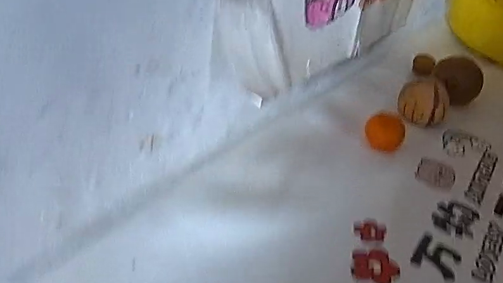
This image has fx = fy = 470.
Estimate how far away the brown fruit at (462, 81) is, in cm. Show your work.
Physical span ≈ 5.4 cm
Endpoints: (447, 57), (474, 100)
Span in the image = √((474 − 447)² + (100 − 57)²) = 51 px
Depth = focal length × physical span ÷ span in the image = 470 × 5.4 ÷ 51 = 49.8 cm
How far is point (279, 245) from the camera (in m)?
0.28
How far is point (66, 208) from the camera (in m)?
0.24
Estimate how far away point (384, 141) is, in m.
0.38
